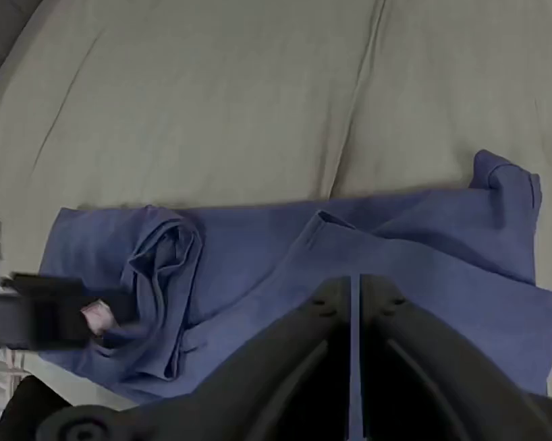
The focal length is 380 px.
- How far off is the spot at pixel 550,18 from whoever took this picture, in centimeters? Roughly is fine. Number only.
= 23
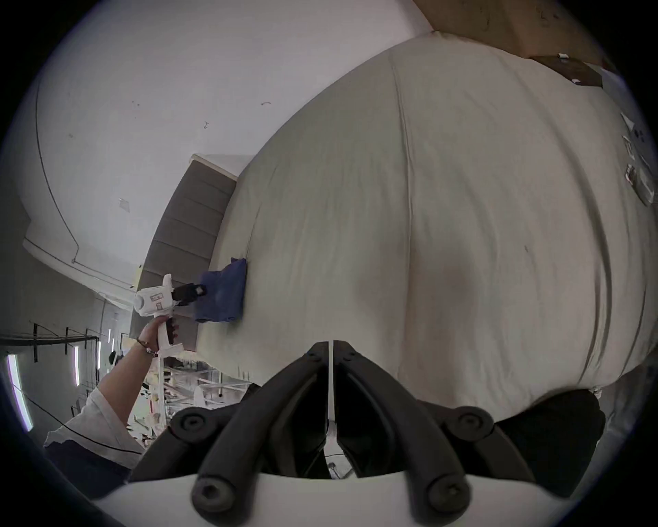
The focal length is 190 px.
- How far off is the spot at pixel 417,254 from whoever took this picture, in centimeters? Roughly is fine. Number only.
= 22
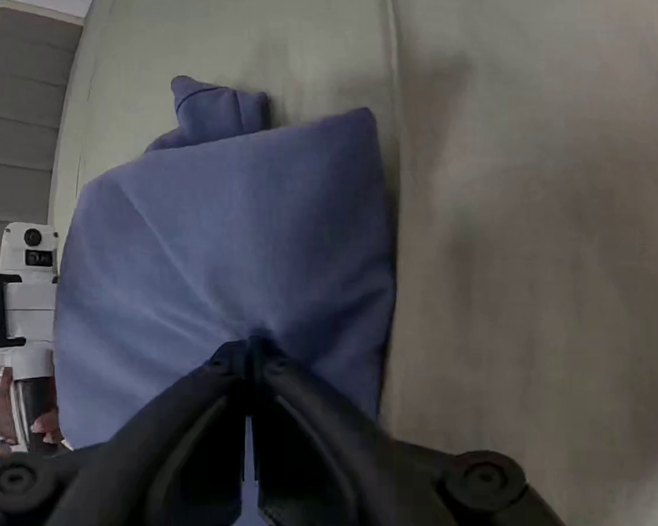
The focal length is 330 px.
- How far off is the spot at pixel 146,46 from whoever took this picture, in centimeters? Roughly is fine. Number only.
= 21
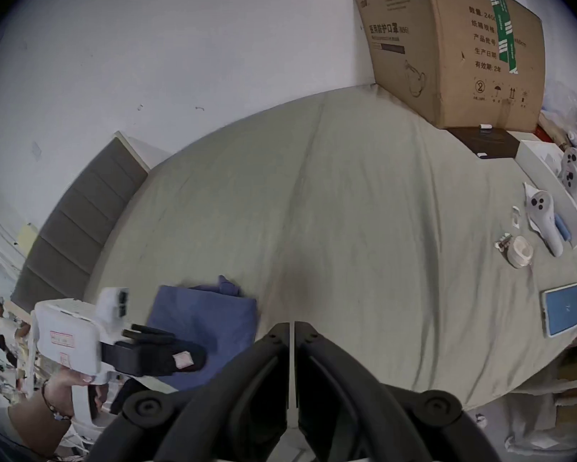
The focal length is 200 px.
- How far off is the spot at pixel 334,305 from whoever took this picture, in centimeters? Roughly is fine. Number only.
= 26
